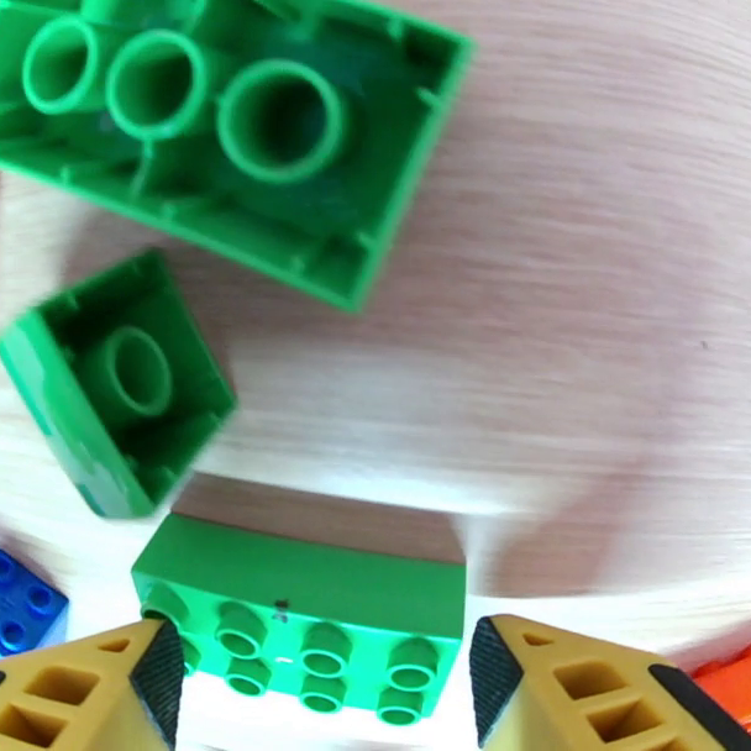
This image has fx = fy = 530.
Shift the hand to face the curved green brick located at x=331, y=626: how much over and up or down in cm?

0.0 cm to the left; 0.9 cm up

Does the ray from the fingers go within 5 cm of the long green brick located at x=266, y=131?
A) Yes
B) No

B

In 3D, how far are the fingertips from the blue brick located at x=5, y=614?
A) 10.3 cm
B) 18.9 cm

A

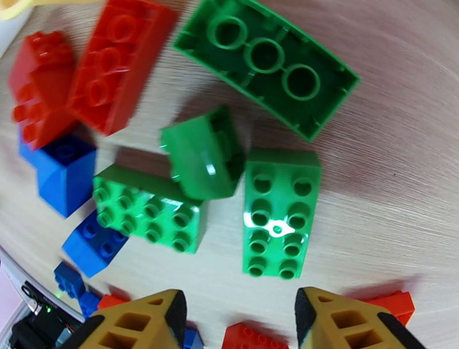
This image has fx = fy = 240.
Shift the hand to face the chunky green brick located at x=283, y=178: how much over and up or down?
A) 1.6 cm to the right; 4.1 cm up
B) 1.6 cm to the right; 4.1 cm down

A

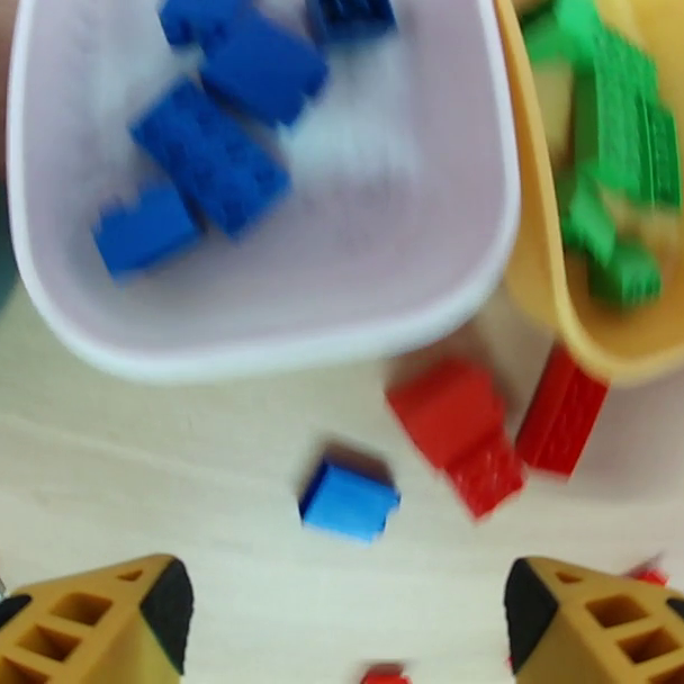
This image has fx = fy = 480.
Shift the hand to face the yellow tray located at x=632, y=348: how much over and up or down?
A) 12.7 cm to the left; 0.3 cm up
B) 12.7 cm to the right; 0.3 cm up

B

